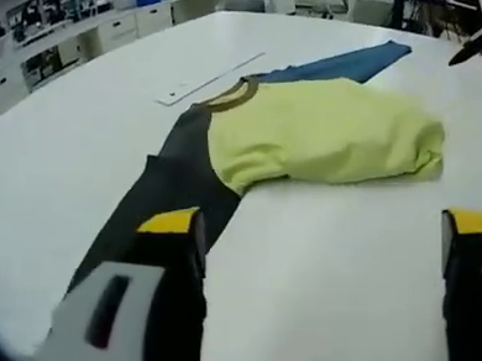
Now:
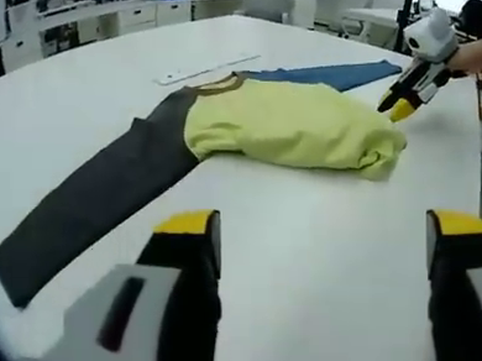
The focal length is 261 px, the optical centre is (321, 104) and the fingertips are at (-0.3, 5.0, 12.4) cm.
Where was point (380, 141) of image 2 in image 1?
[431, 137]
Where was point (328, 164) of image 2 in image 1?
[385, 173]
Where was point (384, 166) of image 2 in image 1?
[438, 164]
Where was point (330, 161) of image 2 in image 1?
[388, 169]
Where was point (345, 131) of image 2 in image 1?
[395, 132]
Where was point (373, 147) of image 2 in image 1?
[425, 145]
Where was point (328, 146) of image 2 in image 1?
[381, 155]
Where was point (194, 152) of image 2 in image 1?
[232, 187]
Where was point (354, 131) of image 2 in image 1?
[404, 130]
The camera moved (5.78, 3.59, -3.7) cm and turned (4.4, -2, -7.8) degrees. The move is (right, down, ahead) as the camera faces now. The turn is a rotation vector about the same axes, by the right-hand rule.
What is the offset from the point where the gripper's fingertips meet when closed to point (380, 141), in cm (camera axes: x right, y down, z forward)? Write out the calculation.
In image 1: (431, 137)
Lens distortion: too large to triangulate
Estimated depth ≈ 32.1 cm
Right of the camera ≈ 7.4 cm
Down from the camera ≈ 4.7 cm
From the fingertips = (right, down, depth) - fingertips = (7.4, 4.7, 32.1) - (-0.3, 5.0, 12.4) = (7.7, -0.3, 19.7) cm
If I closed now, would that point be between the fingertips? no
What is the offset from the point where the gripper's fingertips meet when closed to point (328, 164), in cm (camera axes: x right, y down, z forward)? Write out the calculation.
In image 1: (385, 173)
Lens distortion: small
Without the rotation = (385, 173) rotated by (-4.4, 2, 7.8) degrees = (385, 205)
Parallax in x = 385 - 328 = 57 px
Pixels from centre = 385 - 321 = 64 px
Depth = (focal length * move right - pixels from centre * move ahead) / parallax = (261 * 5.78 - 64 * (-3.7)) / 57 = (1508.58 - (-236.8)) / 57 = 1745.38 / 57 = 30.6 cm
Right of the camera = (x - centre x) * depth / focal length = (328 - 321) * 30.6 / 261 = 0.8 cm
Down from the camera = (y - centre y) * depth / focal length = (164 - 104) * 30.6 / 261 = 7.0 cm
From the fingertips = (right, down, depth) - fingertips = (0.8, 7.0, 30.6) - (-0.3, 5.0, 12.4) = (1.1, 2.0, 18.2) cm
If I closed now, would that point be between the fingertips? no
